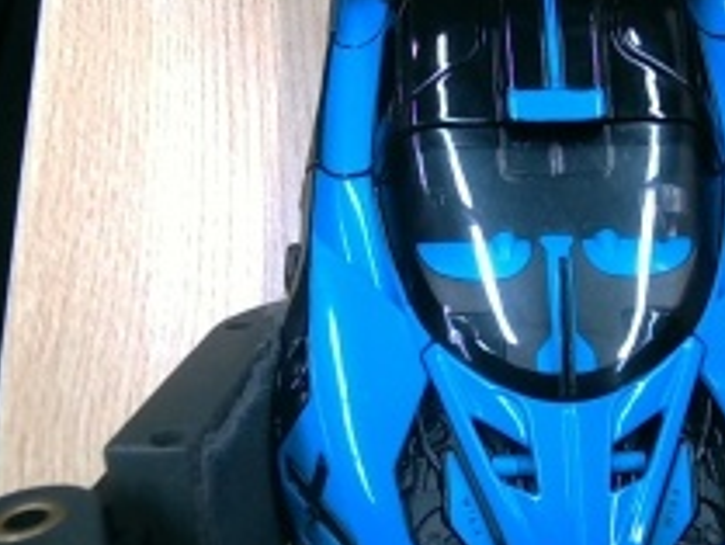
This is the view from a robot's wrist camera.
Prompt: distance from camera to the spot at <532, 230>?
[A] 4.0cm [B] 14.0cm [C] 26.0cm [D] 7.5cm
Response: [D] 7.5cm

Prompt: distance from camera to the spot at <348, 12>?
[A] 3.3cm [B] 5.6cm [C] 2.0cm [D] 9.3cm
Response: [D] 9.3cm

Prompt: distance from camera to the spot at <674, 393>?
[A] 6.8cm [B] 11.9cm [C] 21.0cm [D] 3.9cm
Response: [A] 6.8cm

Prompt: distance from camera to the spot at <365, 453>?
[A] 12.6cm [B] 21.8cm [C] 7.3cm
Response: [C] 7.3cm

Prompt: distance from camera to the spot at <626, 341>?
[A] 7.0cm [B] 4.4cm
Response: [A] 7.0cm

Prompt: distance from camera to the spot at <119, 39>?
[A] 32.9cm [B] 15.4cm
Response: [B] 15.4cm

